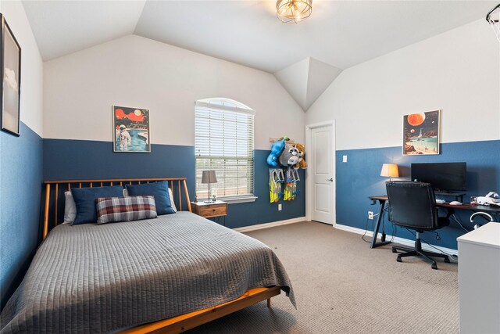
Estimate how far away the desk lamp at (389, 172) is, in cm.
365.4
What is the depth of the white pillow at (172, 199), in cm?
334.7
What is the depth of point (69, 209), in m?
2.73
